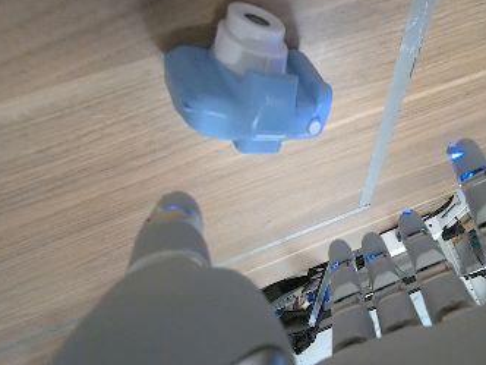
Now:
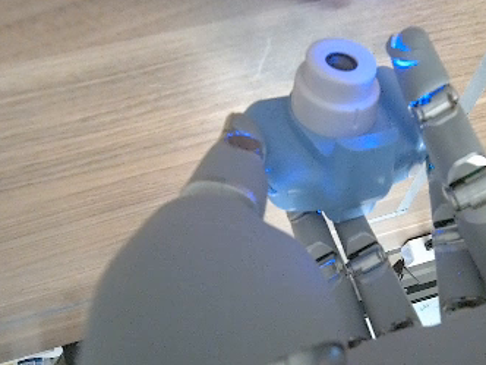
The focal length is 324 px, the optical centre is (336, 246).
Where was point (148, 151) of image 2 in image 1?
[104, 174]
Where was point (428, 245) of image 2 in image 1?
[399, 237]
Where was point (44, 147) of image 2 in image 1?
[6, 179]
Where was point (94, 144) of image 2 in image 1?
[52, 172]
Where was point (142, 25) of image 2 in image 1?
[78, 68]
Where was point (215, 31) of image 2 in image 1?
[144, 66]
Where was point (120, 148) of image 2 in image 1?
[77, 174]
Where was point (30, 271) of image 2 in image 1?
[8, 298]
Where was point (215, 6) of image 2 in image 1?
[140, 47]
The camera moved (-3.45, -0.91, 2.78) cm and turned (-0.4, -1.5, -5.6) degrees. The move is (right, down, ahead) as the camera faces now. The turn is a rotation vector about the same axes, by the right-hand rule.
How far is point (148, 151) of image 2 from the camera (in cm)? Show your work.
Same point in image 1: (104, 174)
Lens distortion: small, but non-square pixels can throw off triangulation
Estimated depth ≈ 21.1 cm
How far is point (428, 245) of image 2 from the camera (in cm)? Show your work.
Same point in image 1: (399, 237)
Lens distortion: small
With the camera's turn undone = (399, 237) rotated by (0.4, 1.5, 5.6) degrees = (409, 241)
Shift in x = 409 − 428 = -19 px
Pixels from centre = 409 − 336 = 73 px
Depth = (focal length × move right − pixels from centre × move ahead) / shift = (324 × (-3.45) − 73 × 2.78) / (-19) = (-1117.8 − 202.94) / (-19) = -1320.74 / (-19) = 69.5 cm
